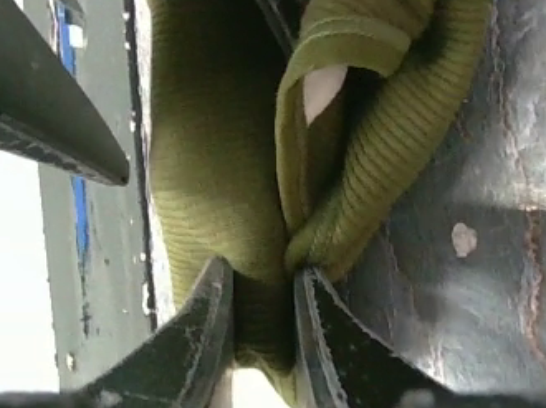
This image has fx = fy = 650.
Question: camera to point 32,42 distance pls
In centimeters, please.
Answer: Close to 14.7 centimeters.

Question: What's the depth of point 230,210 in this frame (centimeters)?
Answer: Around 13.5 centimeters.

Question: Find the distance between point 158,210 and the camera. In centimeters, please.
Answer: It's 15.1 centimeters away.

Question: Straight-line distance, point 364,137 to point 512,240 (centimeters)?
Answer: Straight line: 3.7 centimeters.

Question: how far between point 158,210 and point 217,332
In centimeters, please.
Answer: Somewhere around 5.1 centimeters.

